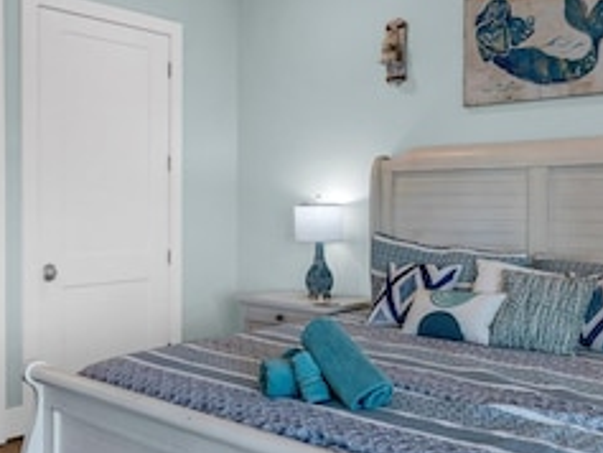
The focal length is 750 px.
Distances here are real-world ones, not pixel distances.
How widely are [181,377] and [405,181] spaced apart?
2.02 metres

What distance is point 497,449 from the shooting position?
5.45 ft

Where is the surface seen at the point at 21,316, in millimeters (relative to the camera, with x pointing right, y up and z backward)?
(-1416, -457, -3817)

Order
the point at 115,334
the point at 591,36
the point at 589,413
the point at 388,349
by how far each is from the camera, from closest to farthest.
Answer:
the point at 589,413, the point at 388,349, the point at 591,36, the point at 115,334

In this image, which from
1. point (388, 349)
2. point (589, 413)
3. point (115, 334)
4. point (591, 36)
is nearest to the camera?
point (589, 413)

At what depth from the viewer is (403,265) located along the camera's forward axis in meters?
3.62

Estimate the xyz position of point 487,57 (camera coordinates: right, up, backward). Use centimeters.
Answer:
(92, 84, -367)

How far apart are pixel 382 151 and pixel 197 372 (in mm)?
2138

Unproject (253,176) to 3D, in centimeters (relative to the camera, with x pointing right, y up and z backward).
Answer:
(-31, 32, -484)

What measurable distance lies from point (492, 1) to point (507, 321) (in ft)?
5.52

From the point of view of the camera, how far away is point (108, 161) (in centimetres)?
418

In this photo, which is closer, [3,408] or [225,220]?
[3,408]

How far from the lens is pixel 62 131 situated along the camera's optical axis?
3.95m

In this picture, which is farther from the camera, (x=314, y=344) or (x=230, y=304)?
(x=230, y=304)

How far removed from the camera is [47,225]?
12.8 ft

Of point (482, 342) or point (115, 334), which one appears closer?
point (482, 342)

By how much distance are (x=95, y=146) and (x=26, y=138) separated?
0.41 m

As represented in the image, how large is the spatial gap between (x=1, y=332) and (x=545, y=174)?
273cm

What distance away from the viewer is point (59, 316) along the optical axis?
399 cm

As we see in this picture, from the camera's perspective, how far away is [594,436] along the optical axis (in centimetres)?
177

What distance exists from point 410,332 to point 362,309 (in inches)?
33.1

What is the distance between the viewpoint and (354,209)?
429 cm

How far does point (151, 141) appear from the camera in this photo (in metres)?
4.39
